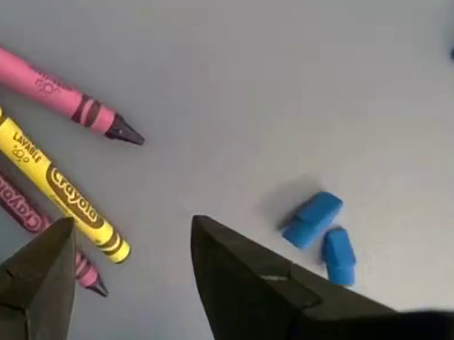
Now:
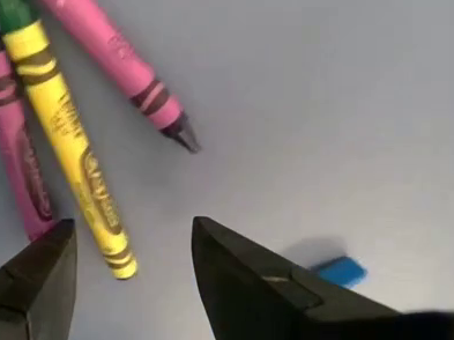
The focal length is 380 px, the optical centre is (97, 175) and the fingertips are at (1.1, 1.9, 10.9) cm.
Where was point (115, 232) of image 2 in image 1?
[98, 226]
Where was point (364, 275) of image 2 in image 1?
[341, 205]
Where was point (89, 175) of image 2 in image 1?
[59, 186]
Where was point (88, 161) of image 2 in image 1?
[54, 176]
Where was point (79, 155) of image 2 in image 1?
[44, 174]
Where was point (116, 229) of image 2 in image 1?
[98, 223]
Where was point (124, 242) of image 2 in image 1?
[109, 232]
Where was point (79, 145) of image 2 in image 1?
[41, 166]
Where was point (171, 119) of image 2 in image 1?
[109, 124]
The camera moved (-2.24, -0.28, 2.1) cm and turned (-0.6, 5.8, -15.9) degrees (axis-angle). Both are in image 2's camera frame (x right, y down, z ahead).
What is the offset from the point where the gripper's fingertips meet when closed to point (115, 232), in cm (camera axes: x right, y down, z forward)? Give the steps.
Same point in image 1: (98, 226)
Lens distortion: small
Without the rotation = (98, 226) rotated by (0.6, -5.8, 15.9) degrees = (46, 215)
Shift in x = 46 - 115 = -69 px
Pixels from centre = 46 - 97 = -51 px
Depth = (focal length * move right - pixels from centre * move ahead) / shift = (380 * (-2.24) - (-51) * 2.1) / (-69) = (-851.2 - (-107.1)) / (-69) = -744.1 / (-69) = 10.8 cm
Right of the camera = (x - centre x) * depth / focal length = (115 - 97) * 10.8 / 380 = 0.5 cm
Down from the camera = (y - centre y) * depth / focal length = (232 - 175) * 10.8 / 380 = 1.6 cm
Offset = (right, down, depth) - fingertips = (0.5, 1.6, 10.8) - (1.1, 1.9, 10.9) = (-0.6, -0.3, -0.1) cm
Between the fingers? yes
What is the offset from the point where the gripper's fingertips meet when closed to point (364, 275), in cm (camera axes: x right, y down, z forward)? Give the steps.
Same point in image 1: (341, 205)
Lens distortion: small
Without the rotation = (341, 205) rotated by (0.6, -5.8, 15.9) degrees = (274, 256)
Shift in x = 274 - 364 = -90 px
Pixels from centre = 274 - 97 = 177 px
Depth = (focal length * move right - pixels from centre * move ahead) / shift = (380 * (-2.24) - 177 * 2.1) / (-90) = (-851.2 - 371.7) / (-90) = -1222.9 / (-90) = 13.6 cm
Right of the camera = (x - centre x) * depth / focal length = (364 - 97) * 13.6 / 380 = 9.6 cm
Down from the camera = (y - centre y) * depth / focal length = (275 - 175) * 13.6 / 380 = 3.6 cm
Offset = (right, down, depth) - fingertips = (9.6, 3.6, 13.6) - (1.1, 1.9, 10.9) = (8.5, 1.7, 2.7) cm
Between the fingers? no
